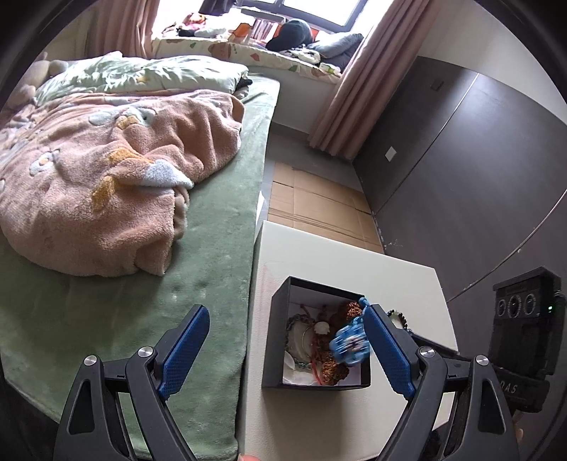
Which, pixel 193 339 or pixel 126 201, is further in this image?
pixel 126 201

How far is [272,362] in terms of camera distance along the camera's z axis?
0.643 feet

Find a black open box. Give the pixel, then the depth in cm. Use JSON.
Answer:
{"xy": [279, 340], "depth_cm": 19.8}

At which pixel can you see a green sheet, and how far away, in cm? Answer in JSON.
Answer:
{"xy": [212, 248], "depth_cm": 28.5}

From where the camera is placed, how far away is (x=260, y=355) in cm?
22.2

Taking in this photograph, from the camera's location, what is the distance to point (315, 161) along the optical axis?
4.968 feet

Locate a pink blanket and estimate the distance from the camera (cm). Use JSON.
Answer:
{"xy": [106, 177], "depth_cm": 17.5}

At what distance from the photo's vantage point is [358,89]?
115.3 centimetres

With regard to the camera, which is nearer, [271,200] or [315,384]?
[315,384]

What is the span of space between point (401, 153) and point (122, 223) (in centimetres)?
142.1

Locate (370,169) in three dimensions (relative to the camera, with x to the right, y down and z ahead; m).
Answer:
(0.633, -0.573, 1.461)

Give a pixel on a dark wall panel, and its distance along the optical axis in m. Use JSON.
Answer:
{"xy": [460, 177], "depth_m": 0.697}

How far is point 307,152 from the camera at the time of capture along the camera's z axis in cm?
155.9

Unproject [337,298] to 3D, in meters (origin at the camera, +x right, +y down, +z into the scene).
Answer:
(0.064, 0.063, 0.254)

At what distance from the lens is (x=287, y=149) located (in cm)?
147.8

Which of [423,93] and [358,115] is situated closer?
[423,93]

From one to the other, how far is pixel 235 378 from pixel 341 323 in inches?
5.37

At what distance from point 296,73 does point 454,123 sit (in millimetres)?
1097

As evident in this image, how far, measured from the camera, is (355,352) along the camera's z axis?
0.579ft

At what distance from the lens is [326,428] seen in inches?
7.30

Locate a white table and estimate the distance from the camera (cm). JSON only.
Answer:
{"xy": [389, 277], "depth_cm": 38.1}

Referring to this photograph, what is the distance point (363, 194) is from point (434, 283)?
3.867 ft
